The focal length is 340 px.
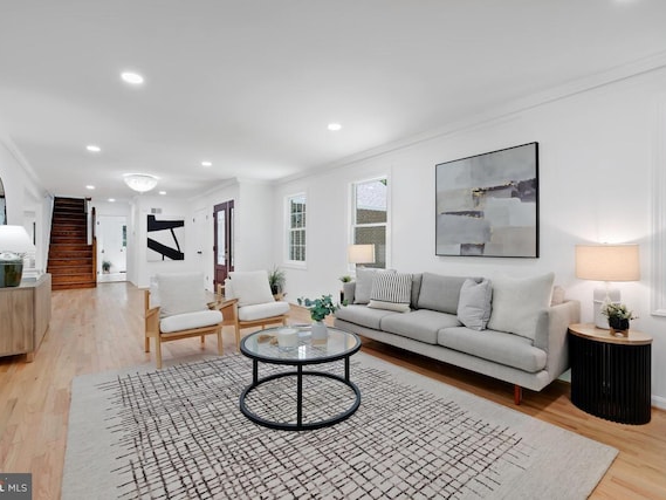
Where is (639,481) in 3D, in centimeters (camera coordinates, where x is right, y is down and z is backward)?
(159, 120, -183)

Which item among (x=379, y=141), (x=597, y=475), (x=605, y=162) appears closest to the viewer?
(x=597, y=475)

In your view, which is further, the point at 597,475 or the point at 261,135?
the point at 261,135

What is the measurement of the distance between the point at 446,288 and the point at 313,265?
2.97m

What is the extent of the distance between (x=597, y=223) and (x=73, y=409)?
4.38 m

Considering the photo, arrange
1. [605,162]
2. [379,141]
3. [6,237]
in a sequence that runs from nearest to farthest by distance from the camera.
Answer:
[605,162] → [6,237] → [379,141]

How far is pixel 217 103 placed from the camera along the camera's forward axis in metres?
3.34

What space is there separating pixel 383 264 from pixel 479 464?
3191mm

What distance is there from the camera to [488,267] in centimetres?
371

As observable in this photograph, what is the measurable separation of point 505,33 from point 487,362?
239 cm

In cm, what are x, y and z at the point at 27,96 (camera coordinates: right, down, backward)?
(-284, -142, -313)

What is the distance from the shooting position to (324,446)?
6.74 feet

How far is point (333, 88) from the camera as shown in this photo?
303 cm

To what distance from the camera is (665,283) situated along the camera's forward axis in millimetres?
2614

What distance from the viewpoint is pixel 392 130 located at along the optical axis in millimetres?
4158

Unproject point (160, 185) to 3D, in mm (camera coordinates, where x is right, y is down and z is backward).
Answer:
(-3927, -1468, -7766)

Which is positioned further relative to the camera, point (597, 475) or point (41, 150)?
point (41, 150)

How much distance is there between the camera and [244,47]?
2404 mm

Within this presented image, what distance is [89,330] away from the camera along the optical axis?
15.6 feet

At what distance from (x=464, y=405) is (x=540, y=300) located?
3.52 feet

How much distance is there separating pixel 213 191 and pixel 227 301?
16.5 ft

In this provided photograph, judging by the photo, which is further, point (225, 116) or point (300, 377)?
point (225, 116)

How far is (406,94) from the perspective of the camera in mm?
3184
